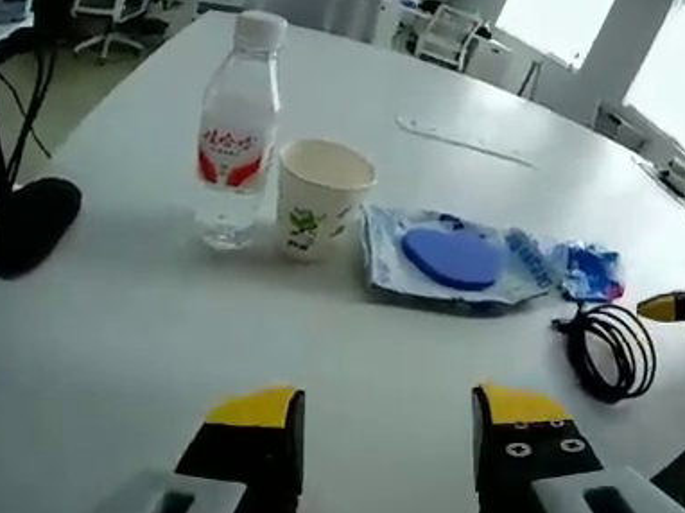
- If a finger tracing straight across the picture must touch the thin pale strip before the blue patterned packet at (589, 268), does it start from the right or left?
= left
- Calling sorted(objects, key=lambda o: o.y) on pixel coordinates with y pointing down, which is first, the thin pale strip or the blue patterned packet at (589, 268)?
= the thin pale strip
- If someone who confuses left with right were asked to point at the object on the left here, which would they point at, the blue patterned packet at (589, 268) or the paper cup?
= the blue patterned packet
- A mislabeled point sits on the thin pale strip although it was supposed to mark the paper cup. Is the mistake an offset to the left or right?
= right
- Is it true that the paper cup is closer to the camera than the blue patterned packet at (589, 268)?
= yes
- Pulled directly away from the camera, would the thin pale strip lead the way ahead of the blue patterned packet at (589, 268)?
= yes
